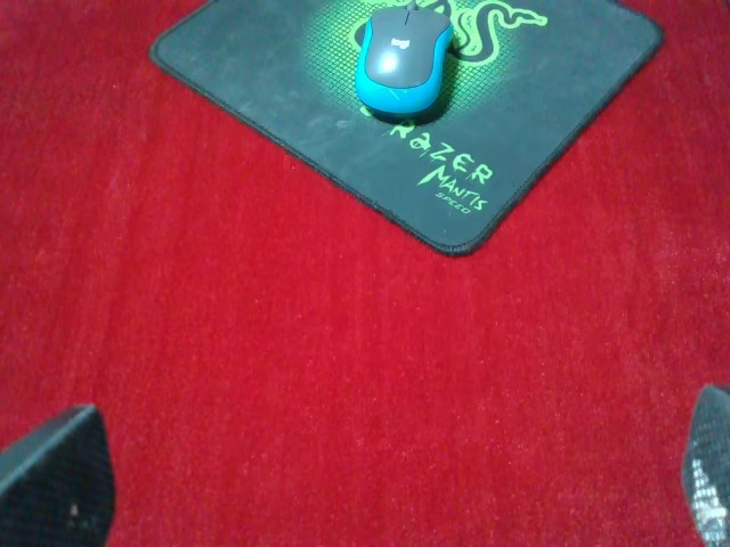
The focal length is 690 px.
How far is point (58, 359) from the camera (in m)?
0.37
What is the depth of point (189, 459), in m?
0.34
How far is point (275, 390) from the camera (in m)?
0.36
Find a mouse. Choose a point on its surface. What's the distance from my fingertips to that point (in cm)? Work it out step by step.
Where the fingertips would meet: at (391, 445), depth ≈ 12.4 cm
Mouse: at (402, 63), depth ≈ 42.5 cm
Forward = object depth − fingertip depth = 42.5 − 12.4 = 30.1 cm
Right of the fingertips ≈ 1.5 cm
Down from the fingertips ≈ -16.1 cm
Straight-line distance = √(forward² + right² + down²) = √(30.1² + 1.5² + (-16.1)²) = 34.2 cm
